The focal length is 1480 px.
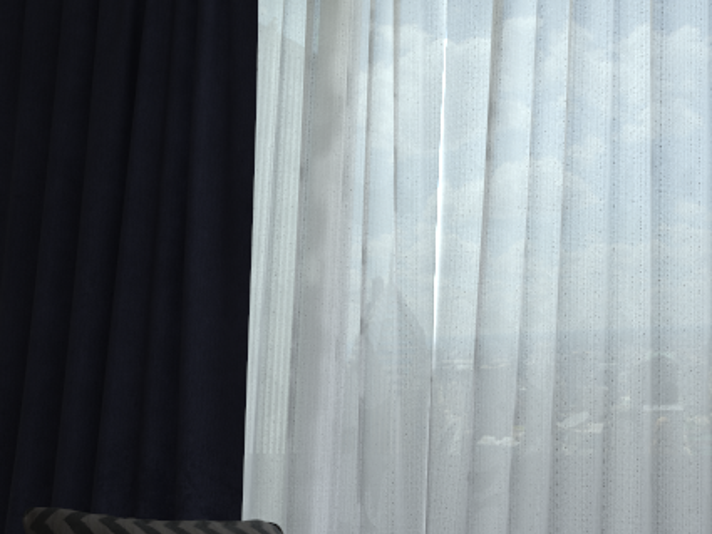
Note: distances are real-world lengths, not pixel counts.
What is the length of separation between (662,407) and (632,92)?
811 mm

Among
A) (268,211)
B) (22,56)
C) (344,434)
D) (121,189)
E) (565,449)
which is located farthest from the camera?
(22,56)

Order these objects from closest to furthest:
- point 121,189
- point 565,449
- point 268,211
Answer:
point 565,449 < point 268,211 < point 121,189

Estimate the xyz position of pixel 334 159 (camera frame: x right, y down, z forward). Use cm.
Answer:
(-6, -31, 427)

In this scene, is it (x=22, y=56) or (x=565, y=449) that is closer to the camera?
(x=565, y=449)

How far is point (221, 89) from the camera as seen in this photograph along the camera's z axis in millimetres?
4493

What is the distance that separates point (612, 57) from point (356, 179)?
0.84m

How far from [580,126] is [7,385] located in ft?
6.98

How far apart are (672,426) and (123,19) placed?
2276 millimetres

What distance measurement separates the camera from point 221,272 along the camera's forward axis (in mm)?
4353

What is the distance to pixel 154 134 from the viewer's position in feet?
15.1

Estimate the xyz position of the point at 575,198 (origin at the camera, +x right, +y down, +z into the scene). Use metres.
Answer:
(0.55, -0.17, 3.69)

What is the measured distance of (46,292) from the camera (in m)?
4.71

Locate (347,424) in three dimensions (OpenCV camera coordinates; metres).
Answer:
(-0.02, 0.43, 4.05)

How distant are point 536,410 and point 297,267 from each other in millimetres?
857

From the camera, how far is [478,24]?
4.01 m

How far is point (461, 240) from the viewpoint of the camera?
3.92m

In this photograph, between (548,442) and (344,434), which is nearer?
(548,442)

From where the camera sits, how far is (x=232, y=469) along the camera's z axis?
419 cm

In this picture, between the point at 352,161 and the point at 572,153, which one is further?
the point at 352,161

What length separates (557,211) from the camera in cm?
380

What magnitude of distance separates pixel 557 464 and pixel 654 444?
0.87 feet

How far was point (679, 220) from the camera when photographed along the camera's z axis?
3.54m
